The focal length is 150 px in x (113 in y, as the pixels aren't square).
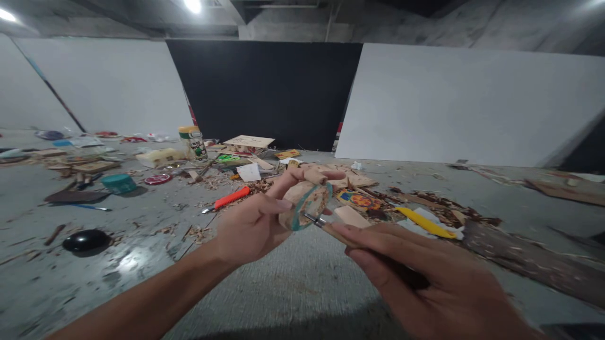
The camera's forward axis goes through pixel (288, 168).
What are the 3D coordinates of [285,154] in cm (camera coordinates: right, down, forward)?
(-1.5, -10.0, 77.9)

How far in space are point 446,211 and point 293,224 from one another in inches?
21.35

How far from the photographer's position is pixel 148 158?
0.581 m

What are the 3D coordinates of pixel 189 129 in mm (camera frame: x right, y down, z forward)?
(-358, -188, 541)

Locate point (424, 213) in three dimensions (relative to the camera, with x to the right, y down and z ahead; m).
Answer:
(0.369, 0.162, 0.406)

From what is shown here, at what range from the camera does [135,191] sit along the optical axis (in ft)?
1.480

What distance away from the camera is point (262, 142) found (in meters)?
0.771

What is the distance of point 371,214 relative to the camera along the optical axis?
0.376 meters

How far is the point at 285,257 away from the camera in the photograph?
27.9 cm

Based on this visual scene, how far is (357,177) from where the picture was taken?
56.4 cm

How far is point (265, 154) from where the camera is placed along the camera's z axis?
81.6 centimetres

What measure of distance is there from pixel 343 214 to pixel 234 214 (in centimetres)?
34.8

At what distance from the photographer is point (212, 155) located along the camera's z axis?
2.507 ft

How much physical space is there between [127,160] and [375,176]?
107.5 centimetres

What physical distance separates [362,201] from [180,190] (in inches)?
21.73

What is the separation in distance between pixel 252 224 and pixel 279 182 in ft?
0.177

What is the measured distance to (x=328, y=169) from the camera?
24.30 inches
